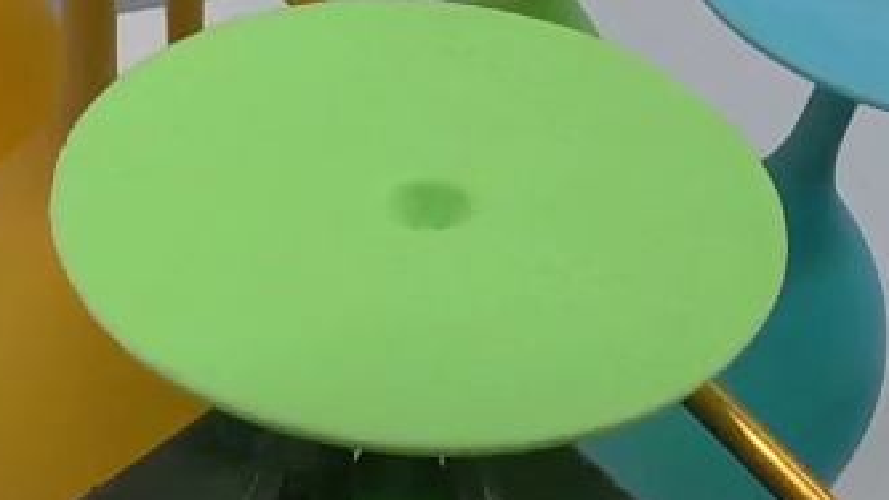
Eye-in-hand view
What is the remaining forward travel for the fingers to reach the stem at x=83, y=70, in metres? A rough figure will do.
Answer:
about 0.04 m
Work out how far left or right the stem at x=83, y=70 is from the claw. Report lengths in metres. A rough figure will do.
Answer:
left by 0.05 m
